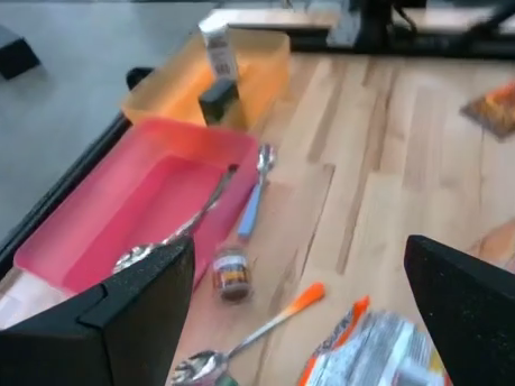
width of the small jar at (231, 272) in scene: 3.6 centimetres
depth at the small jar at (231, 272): 36.6 centimetres
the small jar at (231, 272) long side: 6.0 centimetres
